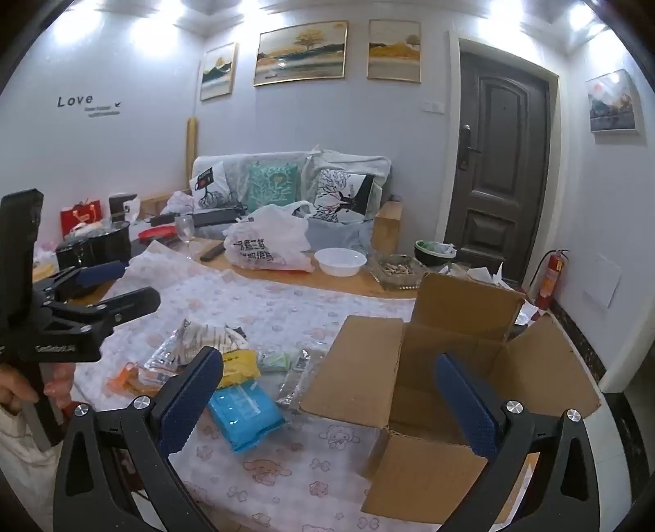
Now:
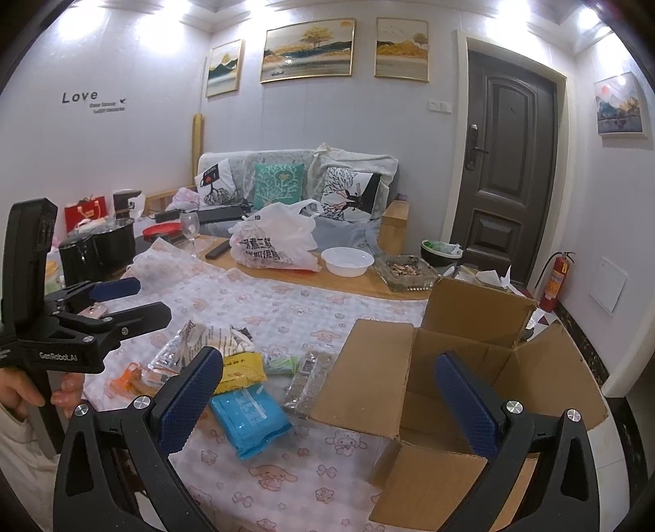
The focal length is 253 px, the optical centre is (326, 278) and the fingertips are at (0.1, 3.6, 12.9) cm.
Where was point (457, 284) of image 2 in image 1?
[445, 279]
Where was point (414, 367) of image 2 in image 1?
[404, 361]
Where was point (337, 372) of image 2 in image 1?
[327, 366]
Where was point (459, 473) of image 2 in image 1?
[448, 462]
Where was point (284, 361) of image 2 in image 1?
[278, 358]
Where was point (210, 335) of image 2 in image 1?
[205, 333]
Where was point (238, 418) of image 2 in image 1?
[232, 413]
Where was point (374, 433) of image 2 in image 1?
[363, 423]
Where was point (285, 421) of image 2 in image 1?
[278, 416]
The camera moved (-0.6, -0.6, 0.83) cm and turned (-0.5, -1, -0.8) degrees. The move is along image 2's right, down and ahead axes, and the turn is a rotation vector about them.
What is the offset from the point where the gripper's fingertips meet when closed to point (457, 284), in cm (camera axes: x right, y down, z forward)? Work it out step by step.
Match in image 1: (445, 279)
Lens distortion: too large to triangulate
Estimated depth: about 24.0 cm
Right of the camera: about 13.8 cm
Down from the camera: about 0.6 cm
Offset = (right, down, depth) - fingertips = (13.8, 0.6, 24.0) - (0.1, 3.6, 12.9) = (13.7, -3.0, 11.1) cm
Between the fingers? no
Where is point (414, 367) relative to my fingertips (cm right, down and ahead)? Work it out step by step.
Match in image 1: (404, 361)
Lens distortion: small
Corrected for the turn = (404, 361) rotated by (0.5, 1, 0.8) degrees = (407, 360)
Shift in x = 407 - 414 = -7 px, too small to triangulate
Estimated depth: about 29.6 cm
Right of the camera: about 11.4 cm
Down from the camera: about 11.4 cm
Offset = (right, down, depth) - fingertips = (11.4, 11.4, 29.6) - (0.1, 3.6, 12.9) = (11.3, 7.8, 16.7) cm
Between the fingers? no
